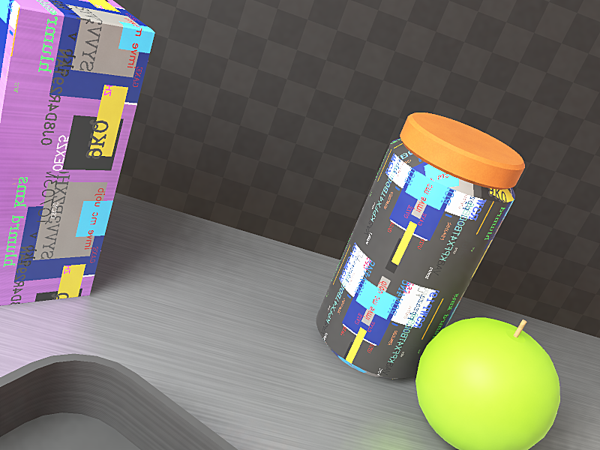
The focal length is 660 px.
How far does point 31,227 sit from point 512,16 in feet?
1.260

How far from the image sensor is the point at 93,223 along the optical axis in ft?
1.148

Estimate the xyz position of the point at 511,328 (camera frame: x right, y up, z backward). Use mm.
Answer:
(117, -57, -362)

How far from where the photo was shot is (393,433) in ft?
1.184

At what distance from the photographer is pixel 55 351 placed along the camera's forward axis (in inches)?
12.91

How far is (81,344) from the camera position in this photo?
0.338m

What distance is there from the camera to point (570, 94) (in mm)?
536

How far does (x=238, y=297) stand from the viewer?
1.404 ft

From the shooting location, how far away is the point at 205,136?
1.786 feet

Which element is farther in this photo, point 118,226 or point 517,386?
point 118,226

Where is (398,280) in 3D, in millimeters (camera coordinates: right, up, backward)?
(55, -31, -369)

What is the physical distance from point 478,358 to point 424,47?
27.4cm

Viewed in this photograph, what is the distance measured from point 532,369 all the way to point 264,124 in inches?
11.69

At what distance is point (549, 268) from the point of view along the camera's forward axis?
1.990 ft

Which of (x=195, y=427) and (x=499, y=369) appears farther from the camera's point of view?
(x=499, y=369)

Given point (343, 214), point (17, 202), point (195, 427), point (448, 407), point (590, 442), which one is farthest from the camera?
point (343, 214)

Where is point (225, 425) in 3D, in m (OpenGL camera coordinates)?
(-0.037, -0.099, -0.323)

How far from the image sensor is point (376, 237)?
1.220 ft

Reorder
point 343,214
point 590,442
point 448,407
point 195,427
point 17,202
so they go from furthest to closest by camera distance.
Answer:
1. point 343,214
2. point 590,442
3. point 448,407
4. point 17,202
5. point 195,427

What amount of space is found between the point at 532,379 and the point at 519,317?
0.728ft

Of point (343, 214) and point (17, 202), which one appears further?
point (343, 214)

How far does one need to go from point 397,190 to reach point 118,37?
163 millimetres

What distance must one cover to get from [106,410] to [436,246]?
0.187 meters
